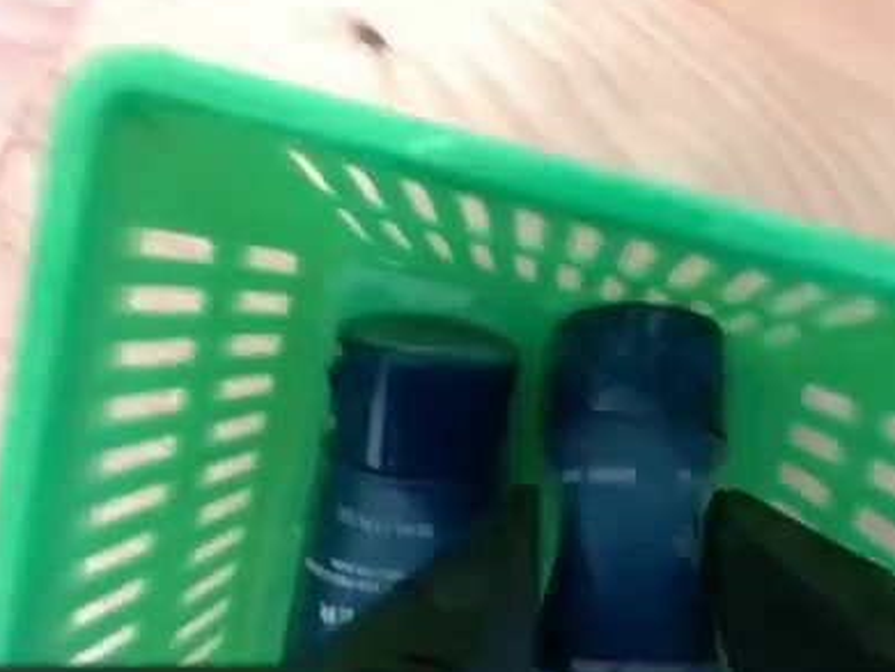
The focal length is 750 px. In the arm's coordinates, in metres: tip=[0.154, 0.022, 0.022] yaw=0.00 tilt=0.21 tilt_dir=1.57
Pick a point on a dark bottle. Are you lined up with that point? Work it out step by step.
Dark bottle: at (629, 510)
Going straight down, the gripper lands at: (622, 519)
Offset right in the image ≈ 0.000 m
Offset up in the image ≈ 0.007 m
Image right, in the arm's axes = (cos(yaw), sin(yaw)) = (cos(0.00), sin(0.00)) = (1.000, 0.000)
Image up, in the arm's axes = (-sin(yaw), cos(yaw)) = (0.000, 1.000)
Move = offset right × image right + offset up × image up = 0.000 × (1.000, 0.000) + 0.007 × (0.000, 1.000) = (0.000, 0.007) m
New position = tip + move = (0.154, 0.022) + (0.000, 0.007) = (0.154, 0.029) m
Distance to move = √(0.000² + 0.007²) = 0.007 m
Lined up (within 0.02 m)? 0.007 < 0.02, so yes
